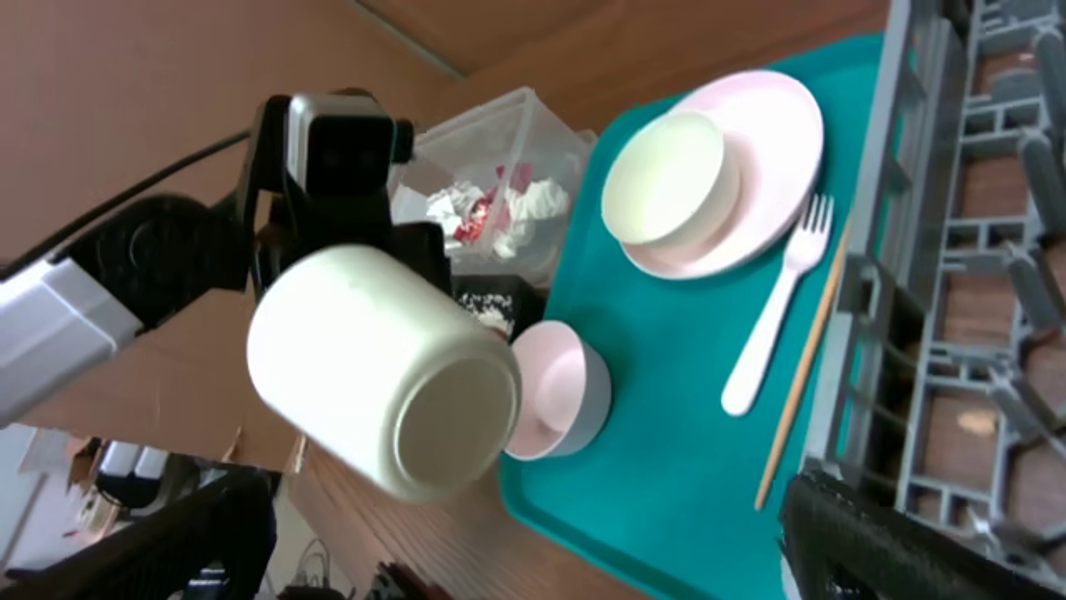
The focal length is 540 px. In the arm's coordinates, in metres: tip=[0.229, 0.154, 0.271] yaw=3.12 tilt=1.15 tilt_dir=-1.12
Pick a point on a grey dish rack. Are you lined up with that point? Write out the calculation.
Grey dish rack: pixel (941, 125)
Where the gripper would land, going straight down: (935, 569)
Gap right in the image ~ 0.079 m
Gap up in the image ~ 0.212 m
Image right, in the arm's axes = (cos(yaw), sin(yaw)) = (cos(3.12), sin(3.12)) = (-1.000, 0.022)
Image up, in the arm's axes = (-sin(yaw), cos(yaw)) = (-0.022, -1.000)
Move = gap right * image right + gap up * image up = 0.079 * (-1.000, 0.022) + 0.212 * (-0.022, -1.000) = (-0.084, -0.210) m
Target = tip + move = (0.229, 0.154) + (-0.084, -0.210) = (0.145, -0.056) m
Length of the move = sqrt((-0.084)**2 + (-0.210)**2) = 0.226 m
Lined up (within 0.02 m)? 0.226 >= 0.02, so no
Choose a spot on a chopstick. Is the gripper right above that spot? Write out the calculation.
Chopstick: pixel (783, 434)
Where the gripper would land, going straight down: (935, 569)
Gap right in the image ~ -0.058 m
Gap up in the image ~ 0.078 m
Image right, in the arm's axes = (cos(yaw), sin(yaw)) = (cos(3.12), sin(3.12)) = (-1.000, 0.022)
Image up, in the arm's axes = (-sin(yaw), cos(yaw)) = (-0.022, -1.000)
Move = gap right * image right + gap up * image up = -0.058 * (-1.000, 0.022) + 0.078 * (-0.022, -1.000) = (0.056, -0.079) m
Target = tip + move = (0.229, 0.154) + (0.056, -0.079) = (0.285, 0.075) m
Length of the move = sqrt(0.056**2 + (-0.079)**2) = 0.097 m
Lined up (within 0.02 m)? 0.097 >= 0.02, so no
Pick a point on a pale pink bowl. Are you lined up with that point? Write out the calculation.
Pale pink bowl: pixel (550, 339)
Where the gripper would land, going straight down: (935, 569)
Gap right in the image ~ -0.234 m
Gap up in the image ~ 0.195 m
Image right, in the arm's axes = (cos(yaw), sin(yaw)) = (cos(3.12), sin(3.12)) = (-1.000, 0.022)
Image up, in the arm's axes = (-sin(yaw), cos(yaw)) = (-0.022, -1.000)
Move = gap right * image right + gap up * image up = -0.234 * (-1.000, 0.022) + 0.195 * (-0.022, -1.000) = (0.230, -0.200) m
Target = tip + move = (0.229, 0.154) + (0.230, -0.200) = (0.459, -0.046) m
Length of the move = sqrt(0.230**2 + (-0.200)**2) = 0.305 m
Lined up (within 0.02 m)? 0.305 >= 0.02, so no
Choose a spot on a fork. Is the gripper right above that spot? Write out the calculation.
Fork: pixel (805, 250)
Where the gripper would land, going straight down: (935, 569)
Gap right in the image ~ -0.015 m
Gap up in the image ~ 0.195 m
Image right, in the arm's axes = (cos(yaw), sin(yaw)) = (cos(3.12), sin(3.12)) = (-1.000, 0.022)
Image up, in the arm's axes = (-sin(yaw), cos(yaw)) = (-0.022, -1.000)
Move = gap right * image right + gap up * image up = -0.015 * (-1.000, 0.022) + 0.195 * (-0.022, -1.000) = (0.011, -0.195) m
Target = tip + move = (0.229, 0.154) + (0.011, -0.195) = (0.240, -0.041) m
Length of the move = sqrt(0.011**2 + (-0.195)**2) = 0.195 m
Lined up (within 0.02 m)? 0.195 >= 0.02, so no
